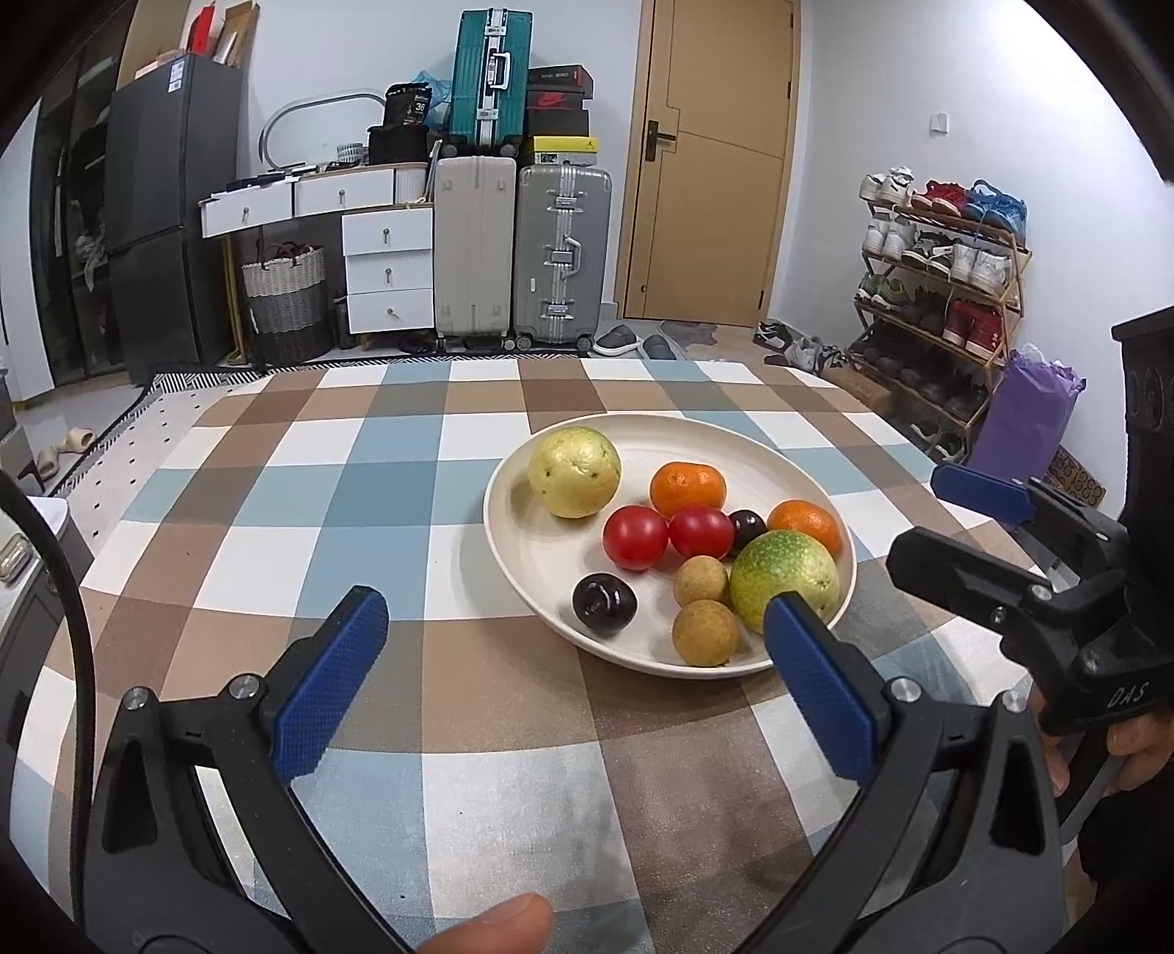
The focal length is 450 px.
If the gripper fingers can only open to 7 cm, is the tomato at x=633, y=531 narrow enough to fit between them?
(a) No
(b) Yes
b

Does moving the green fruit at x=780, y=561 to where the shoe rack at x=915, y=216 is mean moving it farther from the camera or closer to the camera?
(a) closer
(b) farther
b

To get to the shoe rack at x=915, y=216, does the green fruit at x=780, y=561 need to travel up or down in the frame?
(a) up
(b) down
a

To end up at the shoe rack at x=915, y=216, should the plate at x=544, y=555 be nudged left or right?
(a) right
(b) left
a

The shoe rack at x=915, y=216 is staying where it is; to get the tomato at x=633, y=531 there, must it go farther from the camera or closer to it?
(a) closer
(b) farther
b

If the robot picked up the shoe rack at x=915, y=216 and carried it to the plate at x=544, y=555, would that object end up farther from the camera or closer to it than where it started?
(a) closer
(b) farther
a

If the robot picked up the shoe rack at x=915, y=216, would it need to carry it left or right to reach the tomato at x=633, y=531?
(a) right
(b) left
b

